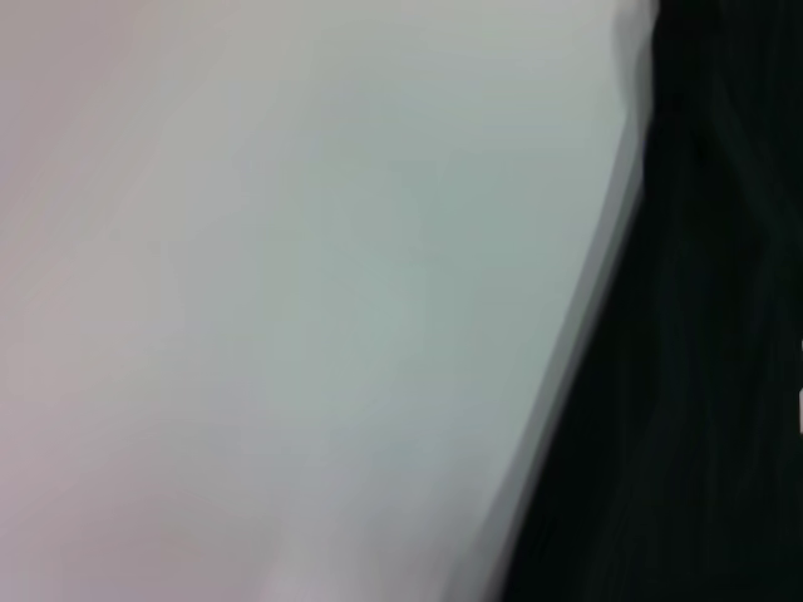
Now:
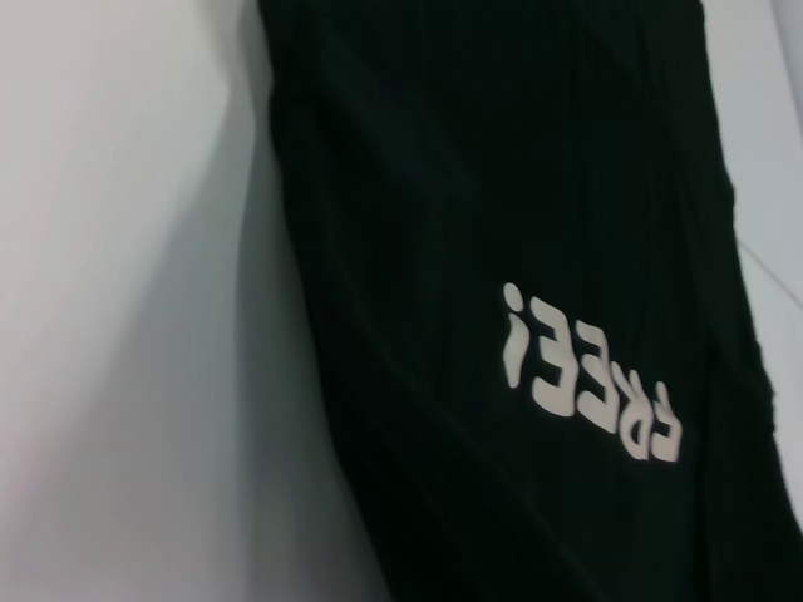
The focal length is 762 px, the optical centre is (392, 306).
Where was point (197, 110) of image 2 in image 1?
[602, 123]
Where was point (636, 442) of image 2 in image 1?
out of view
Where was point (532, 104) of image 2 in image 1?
out of view
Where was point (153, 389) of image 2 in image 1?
[546, 337]
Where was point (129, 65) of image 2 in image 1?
[565, 78]
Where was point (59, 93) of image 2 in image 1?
[522, 91]
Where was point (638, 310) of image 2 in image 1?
out of view
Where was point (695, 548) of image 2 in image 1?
out of view
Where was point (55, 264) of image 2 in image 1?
[503, 221]
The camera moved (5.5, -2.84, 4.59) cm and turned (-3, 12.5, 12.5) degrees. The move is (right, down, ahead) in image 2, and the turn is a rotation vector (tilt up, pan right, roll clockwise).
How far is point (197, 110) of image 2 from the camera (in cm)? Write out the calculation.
Same point in image 1: (602, 123)
Lens distortion: small
Without the rotation = (602, 123) rotated by (3, -12.5, -12.5) degrees = (386, 64)
Shift in x = 386 − 197 = 189 px
Pixels from centre = 386 − 392 = -6 px
Depth = (focal length × move right − pixels from centre × move ahead) / shift = (762 × 5.5 − (-6) × 4.59) / 189 = (4191 − (-27.54)) / 189 = 4218.54 / 189 = 22.3 cm
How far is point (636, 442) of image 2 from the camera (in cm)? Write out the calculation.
Same point in image 1: out of view, so can't triangulate
Depth by eye ≈ 38.9 cm
